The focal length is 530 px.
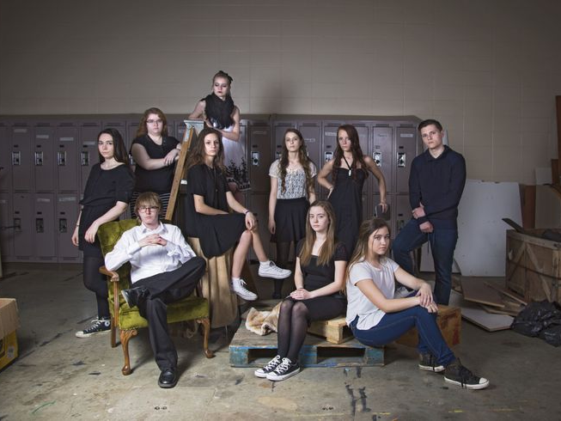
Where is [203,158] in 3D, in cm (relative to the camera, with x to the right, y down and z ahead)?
(-54, -36, 376)

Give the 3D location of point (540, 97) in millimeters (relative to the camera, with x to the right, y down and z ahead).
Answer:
(3241, -1407, 6604)

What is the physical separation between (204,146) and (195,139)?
10.4 inches

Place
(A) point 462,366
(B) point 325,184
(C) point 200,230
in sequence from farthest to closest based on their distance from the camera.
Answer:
(B) point 325,184 → (C) point 200,230 → (A) point 462,366

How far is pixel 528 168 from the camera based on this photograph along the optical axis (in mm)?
6630

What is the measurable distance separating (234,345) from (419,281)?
3.80ft

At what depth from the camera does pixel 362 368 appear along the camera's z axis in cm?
320

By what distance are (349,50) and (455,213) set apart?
3.34 metres

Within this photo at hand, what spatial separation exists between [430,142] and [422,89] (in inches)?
116

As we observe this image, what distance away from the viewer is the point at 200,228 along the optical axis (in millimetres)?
3723

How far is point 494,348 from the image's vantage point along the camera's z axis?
3.60m

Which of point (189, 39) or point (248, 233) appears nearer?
point (248, 233)

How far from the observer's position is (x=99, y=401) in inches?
111

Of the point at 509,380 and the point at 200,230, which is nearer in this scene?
the point at 509,380

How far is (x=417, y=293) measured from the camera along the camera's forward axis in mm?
2963

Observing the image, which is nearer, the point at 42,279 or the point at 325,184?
the point at 325,184

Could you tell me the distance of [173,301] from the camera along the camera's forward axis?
326cm

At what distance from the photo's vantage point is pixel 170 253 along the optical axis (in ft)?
11.2

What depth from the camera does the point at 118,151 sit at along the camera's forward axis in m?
3.87

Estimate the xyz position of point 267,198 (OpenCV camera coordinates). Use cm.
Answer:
(-15, -14, 635)

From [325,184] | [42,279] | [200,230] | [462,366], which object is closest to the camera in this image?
[462,366]

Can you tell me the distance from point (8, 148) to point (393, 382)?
5467 mm

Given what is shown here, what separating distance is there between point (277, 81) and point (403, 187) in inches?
80.0
